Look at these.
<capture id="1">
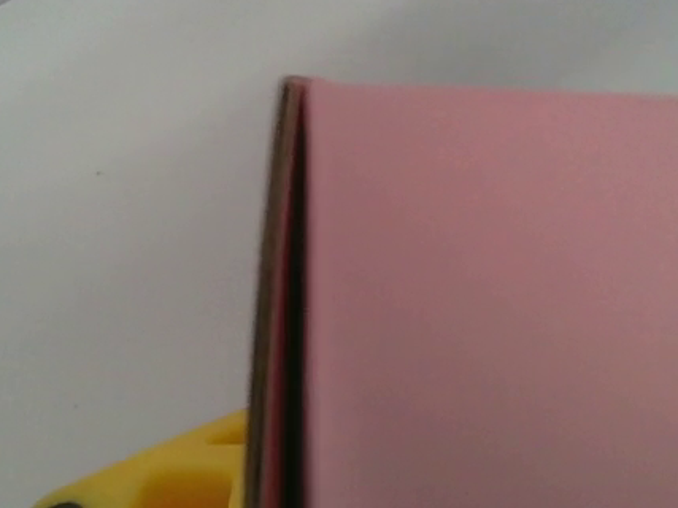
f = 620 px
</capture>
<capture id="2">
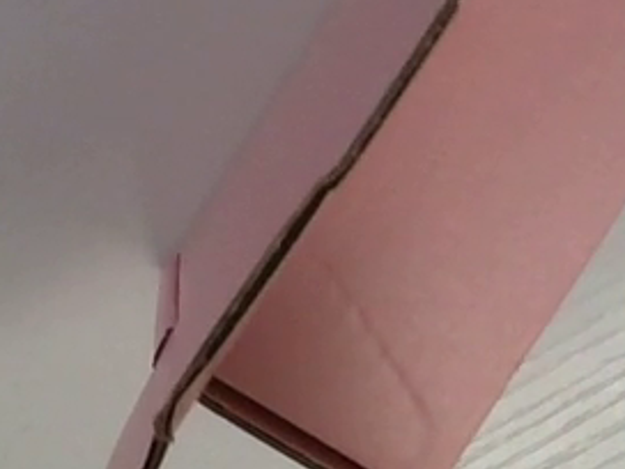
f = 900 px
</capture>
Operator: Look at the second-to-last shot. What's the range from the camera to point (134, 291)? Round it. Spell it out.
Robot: thirty centimetres
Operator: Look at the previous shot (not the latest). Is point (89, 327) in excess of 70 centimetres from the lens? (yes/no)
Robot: no
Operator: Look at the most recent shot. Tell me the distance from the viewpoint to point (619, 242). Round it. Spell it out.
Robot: twenty-three centimetres
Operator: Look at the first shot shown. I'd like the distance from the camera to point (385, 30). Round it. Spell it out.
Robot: thirty-seven centimetres
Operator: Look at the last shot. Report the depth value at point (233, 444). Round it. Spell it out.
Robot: twenty-two centimetres
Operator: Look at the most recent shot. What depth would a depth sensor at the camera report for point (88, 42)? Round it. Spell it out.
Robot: twenty centimetres
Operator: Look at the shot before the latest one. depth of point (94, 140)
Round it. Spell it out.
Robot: thirty-four centimetres
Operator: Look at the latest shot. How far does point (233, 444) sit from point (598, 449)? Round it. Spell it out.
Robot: nine centimetres
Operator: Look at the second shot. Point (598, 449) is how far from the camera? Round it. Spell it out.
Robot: twenty-three centimetres
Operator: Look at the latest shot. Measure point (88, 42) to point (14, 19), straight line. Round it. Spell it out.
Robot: two centimetres
